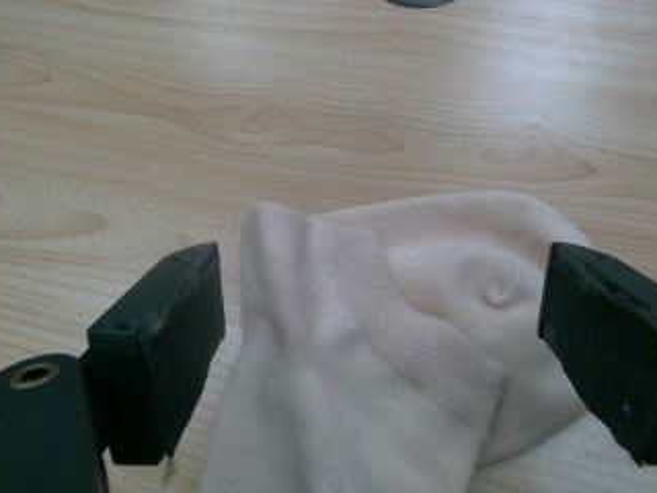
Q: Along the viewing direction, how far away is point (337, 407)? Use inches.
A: 4.2
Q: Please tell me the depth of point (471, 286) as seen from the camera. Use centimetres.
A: 12.9
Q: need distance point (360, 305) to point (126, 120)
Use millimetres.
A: 133
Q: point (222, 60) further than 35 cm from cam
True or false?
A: False
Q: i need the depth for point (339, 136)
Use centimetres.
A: 17.0
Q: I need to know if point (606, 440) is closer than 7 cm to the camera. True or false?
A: False
